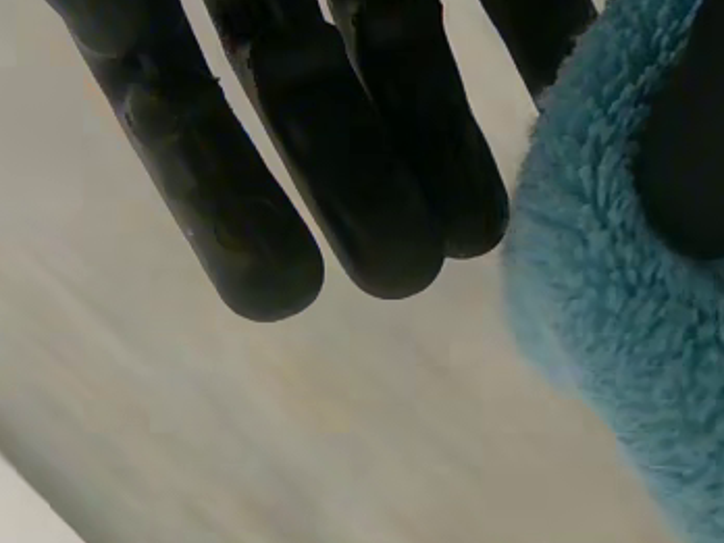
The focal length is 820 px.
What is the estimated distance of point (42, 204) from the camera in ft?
1.94

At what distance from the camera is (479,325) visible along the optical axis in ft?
1.75

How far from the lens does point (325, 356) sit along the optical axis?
0.55 m

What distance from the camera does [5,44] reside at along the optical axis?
600mm

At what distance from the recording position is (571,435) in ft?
1.70

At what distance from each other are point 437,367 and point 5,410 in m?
0.29

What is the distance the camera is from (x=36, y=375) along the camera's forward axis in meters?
0.58

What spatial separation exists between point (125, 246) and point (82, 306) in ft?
0.17

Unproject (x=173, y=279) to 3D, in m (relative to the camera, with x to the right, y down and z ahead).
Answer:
(-0.124, 0.006, 0.572)

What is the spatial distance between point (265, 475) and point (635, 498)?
0.803 feet

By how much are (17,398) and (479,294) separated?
32.0cm

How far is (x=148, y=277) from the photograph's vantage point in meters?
0.57

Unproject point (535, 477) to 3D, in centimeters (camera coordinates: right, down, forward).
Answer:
(11.3, 13.5, 51.9)

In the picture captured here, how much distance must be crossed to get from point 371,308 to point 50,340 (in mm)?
219

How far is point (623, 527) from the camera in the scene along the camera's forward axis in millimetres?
506

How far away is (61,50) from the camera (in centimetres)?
59.3

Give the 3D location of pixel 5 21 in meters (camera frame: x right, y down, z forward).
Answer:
(-0.238, -0.169, 0.600)
